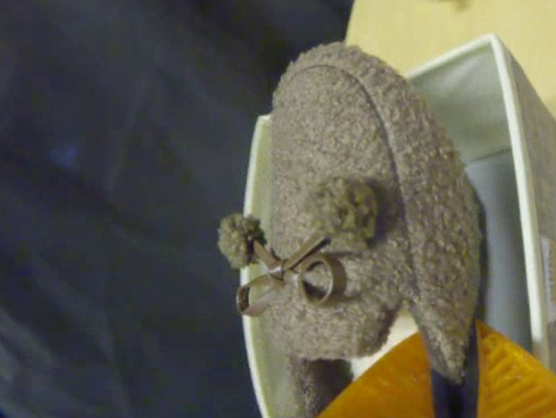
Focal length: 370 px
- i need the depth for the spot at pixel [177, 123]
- 495 mm
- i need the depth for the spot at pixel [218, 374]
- 479 mm
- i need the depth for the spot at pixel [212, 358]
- 478 mm
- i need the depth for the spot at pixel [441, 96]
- 204 mm
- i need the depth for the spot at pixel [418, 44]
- 411 mm
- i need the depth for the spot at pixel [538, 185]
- 137 mm
